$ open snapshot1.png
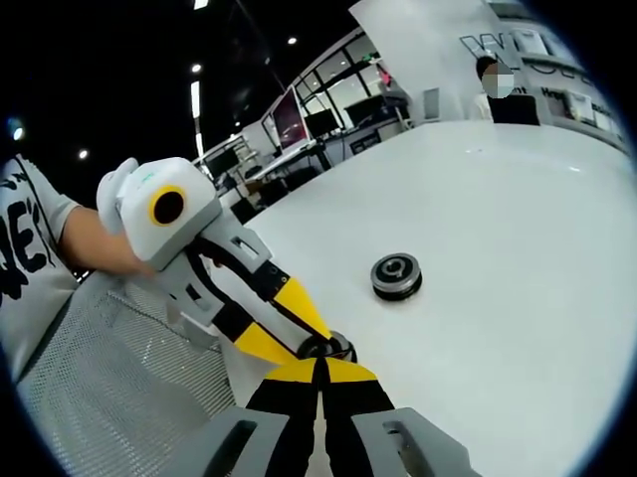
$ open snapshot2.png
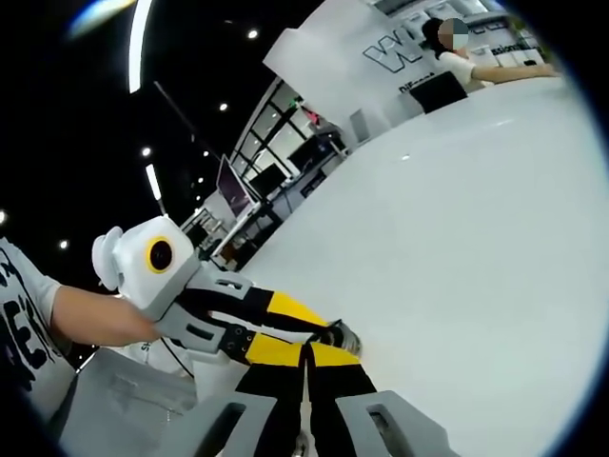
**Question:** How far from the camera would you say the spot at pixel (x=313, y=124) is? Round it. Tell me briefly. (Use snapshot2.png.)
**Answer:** Estimated at 7 feet.

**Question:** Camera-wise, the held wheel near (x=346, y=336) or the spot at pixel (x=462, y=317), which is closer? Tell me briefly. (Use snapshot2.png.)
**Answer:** It's the spot at pixel (x=462, y=317).

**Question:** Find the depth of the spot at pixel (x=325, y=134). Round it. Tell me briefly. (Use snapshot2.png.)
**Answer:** Depth: 7 feet.

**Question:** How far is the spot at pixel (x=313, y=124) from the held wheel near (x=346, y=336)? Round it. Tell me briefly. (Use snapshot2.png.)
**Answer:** Around 8 feet, point to point.

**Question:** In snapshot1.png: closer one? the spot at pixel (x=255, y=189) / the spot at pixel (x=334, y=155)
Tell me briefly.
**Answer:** The spot at pixel (x=334, y=155) is the nearer one.

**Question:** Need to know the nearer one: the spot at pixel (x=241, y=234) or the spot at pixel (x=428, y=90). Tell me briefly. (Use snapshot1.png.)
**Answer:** The spot at pixel (x=241, y=234) is the nearer one.

